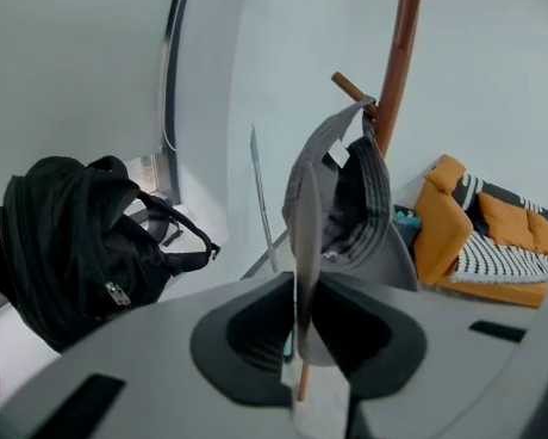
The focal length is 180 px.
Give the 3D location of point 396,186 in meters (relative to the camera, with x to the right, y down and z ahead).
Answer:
(0.805, -0.197, 1.006)

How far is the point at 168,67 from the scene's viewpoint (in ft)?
1.15

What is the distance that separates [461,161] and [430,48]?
2.391 feet

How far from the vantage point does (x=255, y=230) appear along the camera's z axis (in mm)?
696

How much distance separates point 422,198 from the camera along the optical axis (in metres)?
0.90

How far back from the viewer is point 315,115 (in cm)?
74.0

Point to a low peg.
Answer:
[349, 87]

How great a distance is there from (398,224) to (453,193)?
44.1 cm

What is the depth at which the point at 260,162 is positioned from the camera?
0.54 m

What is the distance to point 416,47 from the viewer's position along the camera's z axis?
527 mm

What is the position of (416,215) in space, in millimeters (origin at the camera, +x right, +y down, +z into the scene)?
(891, 3, 929)

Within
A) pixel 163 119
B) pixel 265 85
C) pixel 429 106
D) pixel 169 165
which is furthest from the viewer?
pixel 429 106

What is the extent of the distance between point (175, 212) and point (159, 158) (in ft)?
0.96

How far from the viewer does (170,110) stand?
42.8cm

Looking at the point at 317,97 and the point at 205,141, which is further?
the point at 317,97

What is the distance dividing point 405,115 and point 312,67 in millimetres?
666

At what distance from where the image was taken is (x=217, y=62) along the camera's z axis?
301mm

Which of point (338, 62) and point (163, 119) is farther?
point (338, 62)

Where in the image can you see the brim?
[393,261]
